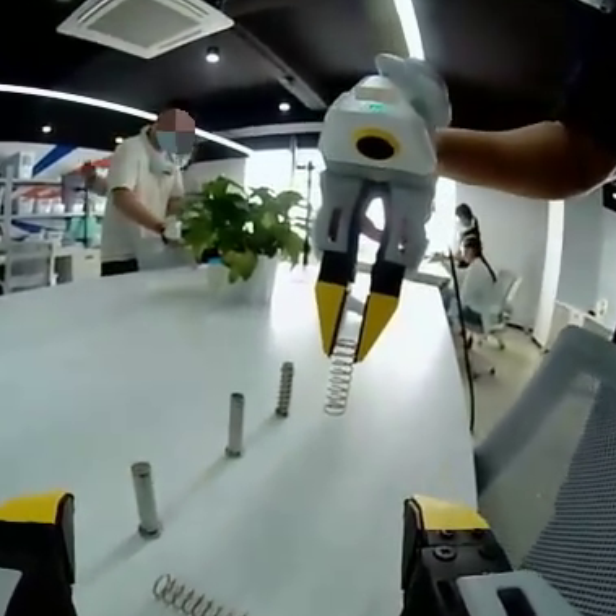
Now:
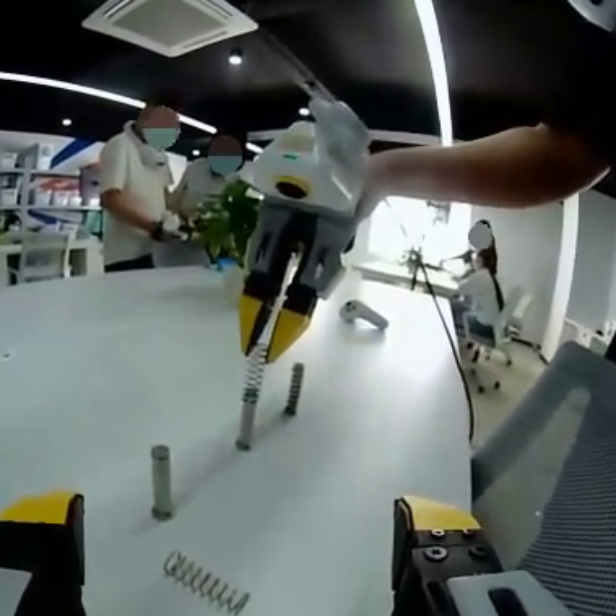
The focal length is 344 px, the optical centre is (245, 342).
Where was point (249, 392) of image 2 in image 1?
[236, 396]
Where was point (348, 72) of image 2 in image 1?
[326, 65]
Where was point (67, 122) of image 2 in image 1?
[47, 129]
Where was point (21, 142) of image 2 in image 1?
[2, 151]
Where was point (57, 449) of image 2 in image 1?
[40, 466]
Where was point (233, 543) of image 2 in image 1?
[226, 561]
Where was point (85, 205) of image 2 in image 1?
[68, 212]
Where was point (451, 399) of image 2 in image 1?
[450, 390]
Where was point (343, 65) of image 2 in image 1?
[322, 59]
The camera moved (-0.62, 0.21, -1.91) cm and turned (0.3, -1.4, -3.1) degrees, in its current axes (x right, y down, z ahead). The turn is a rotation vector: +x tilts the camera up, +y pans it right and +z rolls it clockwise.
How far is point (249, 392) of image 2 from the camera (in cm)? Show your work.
Match in image 1: (236, 396)
Lens distortion: small
With the camera's turn undone = (236, 396) rotated by (-0.3, 1.4, 3.1) degrees = (241, 397)
Disparity in x = 241 - 249 = -8 px, too small to triangulate
Depth ≈ 28.9 cm
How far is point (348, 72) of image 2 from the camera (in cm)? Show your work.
Match in image 1: (326, 65)
Lens distortion: too large to triangulate
Depth ≈ 282.9 cm
